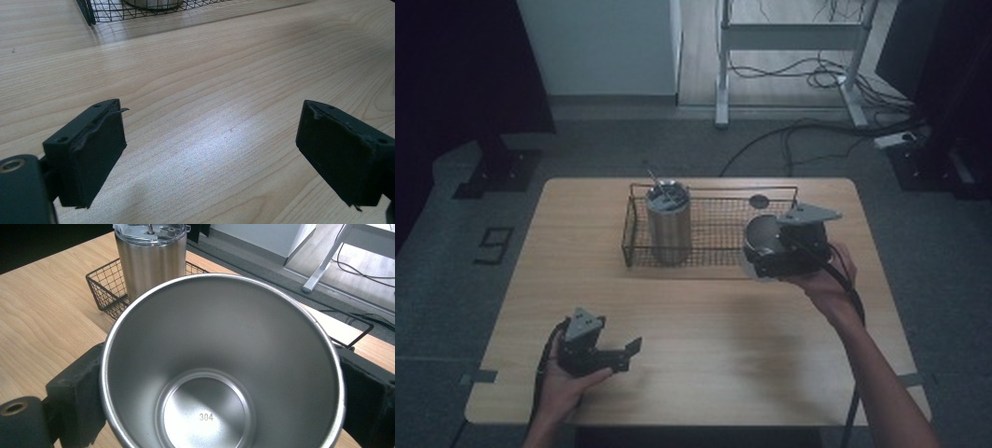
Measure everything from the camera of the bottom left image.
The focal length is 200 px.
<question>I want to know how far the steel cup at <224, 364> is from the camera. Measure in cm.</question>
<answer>approximately 11.5 cm</answer>
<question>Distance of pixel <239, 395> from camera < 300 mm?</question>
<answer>yes</answer>
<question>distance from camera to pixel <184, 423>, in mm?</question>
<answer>approximately 102 mm</answer>
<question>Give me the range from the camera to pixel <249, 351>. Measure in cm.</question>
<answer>approximately 10.1 cm</answer>
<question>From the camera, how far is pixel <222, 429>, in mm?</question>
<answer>approximately 102 mm</answer>
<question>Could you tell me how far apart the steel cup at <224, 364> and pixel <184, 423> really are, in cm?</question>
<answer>approximately 3.8 cm</answer>
